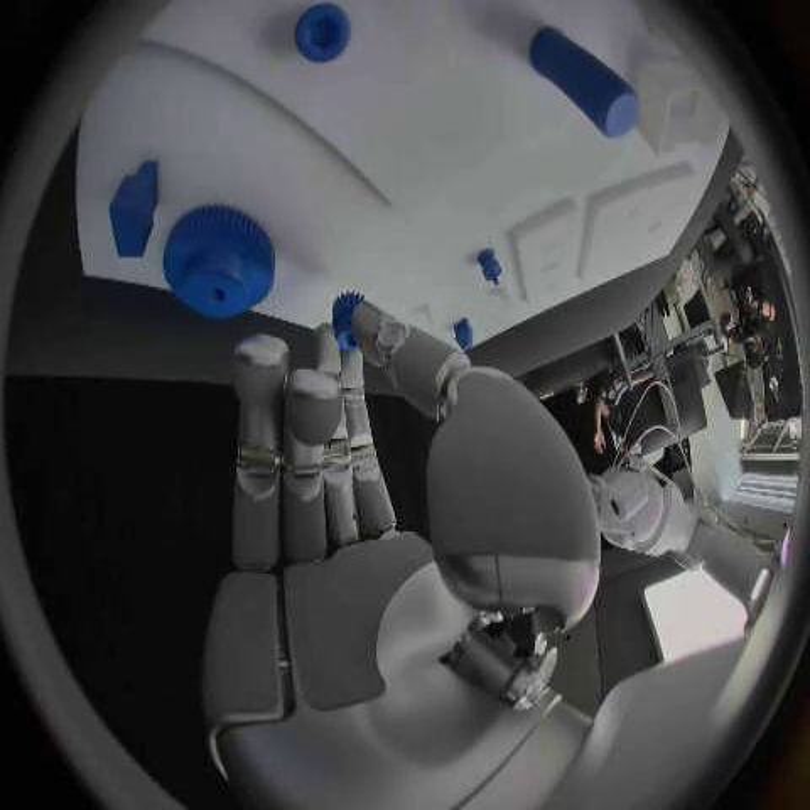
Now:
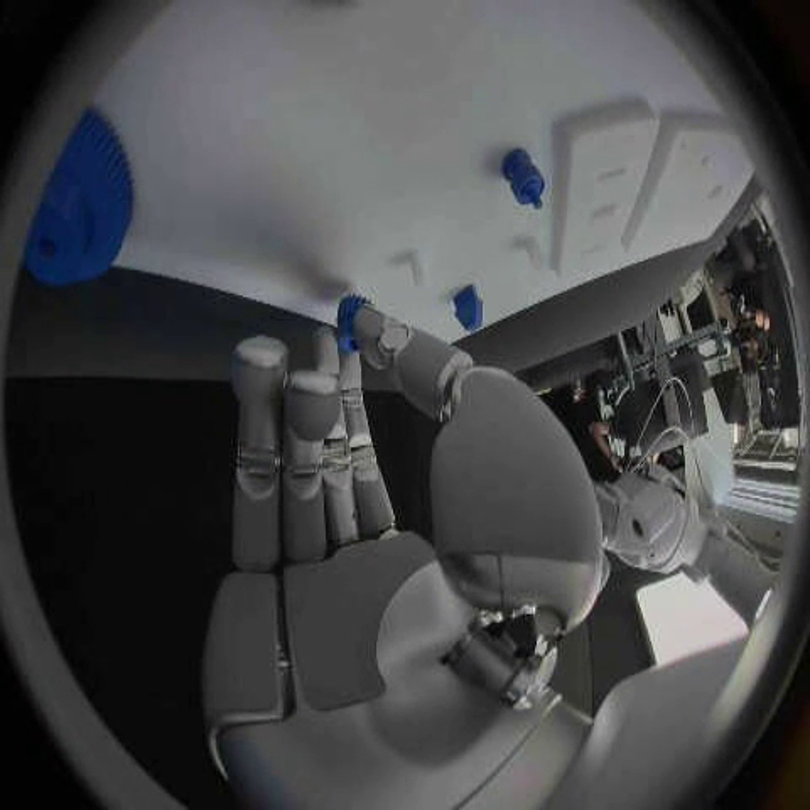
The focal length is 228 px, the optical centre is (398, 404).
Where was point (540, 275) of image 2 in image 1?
[515, 306]
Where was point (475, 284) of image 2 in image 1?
[467, 317]
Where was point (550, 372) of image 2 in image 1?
[552, 374]
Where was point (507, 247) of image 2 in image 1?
[486, 295]
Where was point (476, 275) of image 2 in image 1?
[467, 312]
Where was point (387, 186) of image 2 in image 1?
[412, 276]
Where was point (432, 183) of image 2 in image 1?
[437, 272]
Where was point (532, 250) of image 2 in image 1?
[504, 294]
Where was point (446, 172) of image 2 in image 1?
[444, 267]
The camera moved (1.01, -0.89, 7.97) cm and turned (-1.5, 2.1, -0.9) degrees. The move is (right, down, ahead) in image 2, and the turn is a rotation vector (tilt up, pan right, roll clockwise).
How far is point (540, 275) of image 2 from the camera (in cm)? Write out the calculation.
In image 1: (515, 306)
Lens distortion: too large to triangulate
Depth by eye ≈ 15.4 cm
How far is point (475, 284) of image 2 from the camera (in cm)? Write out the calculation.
In image 1: (467, 317)
Lens distortion: too large to triangulate
Depth by eye ≈ 15.4 cm
